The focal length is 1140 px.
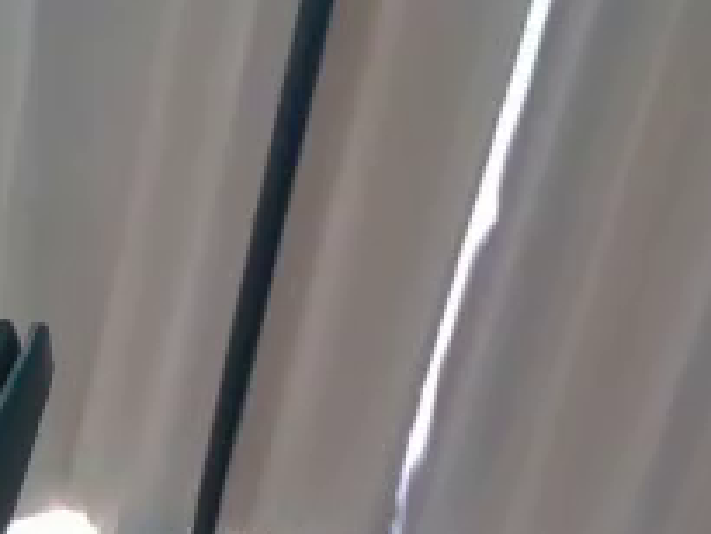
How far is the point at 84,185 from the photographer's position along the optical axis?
3.342ft

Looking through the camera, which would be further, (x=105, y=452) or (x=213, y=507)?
(x=105, y=452)

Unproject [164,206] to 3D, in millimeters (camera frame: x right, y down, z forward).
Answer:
(-168, -53, 1020)

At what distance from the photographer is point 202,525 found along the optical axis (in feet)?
2.961

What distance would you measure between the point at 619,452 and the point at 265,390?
344 mm

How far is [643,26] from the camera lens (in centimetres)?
93.8

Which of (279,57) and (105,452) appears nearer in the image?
(279,57)

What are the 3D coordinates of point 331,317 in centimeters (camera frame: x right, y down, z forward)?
(-2.3, 4.7, 106.7)

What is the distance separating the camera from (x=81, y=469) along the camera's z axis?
3.804ft

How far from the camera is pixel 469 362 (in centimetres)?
102.8

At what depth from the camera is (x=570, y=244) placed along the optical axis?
100.2 centimetres

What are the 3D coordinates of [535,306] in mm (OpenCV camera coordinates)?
(161, 36, 1018)

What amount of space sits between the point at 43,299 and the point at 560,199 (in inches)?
18.89

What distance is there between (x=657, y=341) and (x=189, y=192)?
0.437m

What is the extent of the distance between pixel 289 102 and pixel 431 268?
27.5cm

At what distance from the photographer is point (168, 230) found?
3.357 feet

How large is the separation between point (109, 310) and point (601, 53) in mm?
501

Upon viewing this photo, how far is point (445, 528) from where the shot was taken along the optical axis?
109.5 cm

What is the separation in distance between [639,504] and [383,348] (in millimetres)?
298

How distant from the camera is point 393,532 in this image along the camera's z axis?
1098 mm

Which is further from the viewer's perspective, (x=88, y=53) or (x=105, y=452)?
(x=105, y=452)
